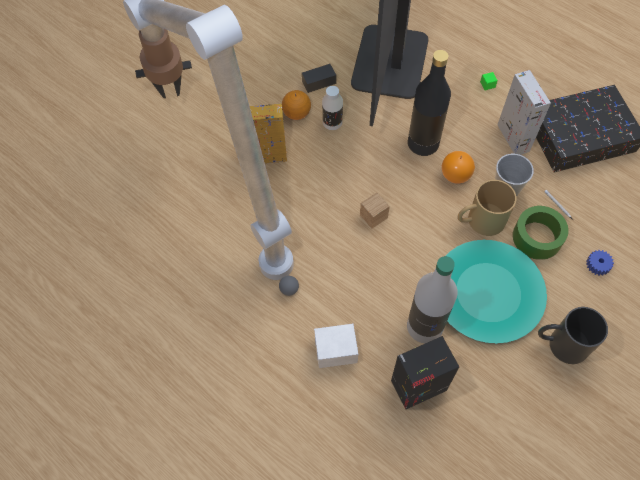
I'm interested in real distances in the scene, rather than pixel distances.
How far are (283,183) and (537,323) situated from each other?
639mm

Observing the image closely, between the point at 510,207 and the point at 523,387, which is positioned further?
the point at 510,207

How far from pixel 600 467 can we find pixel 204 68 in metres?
1.28

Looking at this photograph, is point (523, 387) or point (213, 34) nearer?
point (213, 34)

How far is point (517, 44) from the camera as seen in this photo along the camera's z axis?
182.9cm

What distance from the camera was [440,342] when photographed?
1294 millimetres

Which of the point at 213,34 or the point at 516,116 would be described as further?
the point at 516,116

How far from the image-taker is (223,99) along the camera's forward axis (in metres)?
1.10

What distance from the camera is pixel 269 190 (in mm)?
1292

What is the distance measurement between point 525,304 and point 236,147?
0.71m

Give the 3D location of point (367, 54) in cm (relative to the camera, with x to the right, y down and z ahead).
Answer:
(12.1, -47.2, 180.7)

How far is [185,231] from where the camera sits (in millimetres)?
1590

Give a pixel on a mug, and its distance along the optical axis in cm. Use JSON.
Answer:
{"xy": [493, 201], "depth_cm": 159.6}

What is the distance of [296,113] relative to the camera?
1.68 metres

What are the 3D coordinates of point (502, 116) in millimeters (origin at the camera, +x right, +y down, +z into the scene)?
(430, -291, 1671)

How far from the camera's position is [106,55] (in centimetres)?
183.1

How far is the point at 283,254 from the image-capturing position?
1479 millimetres

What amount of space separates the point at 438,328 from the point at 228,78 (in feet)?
2.12
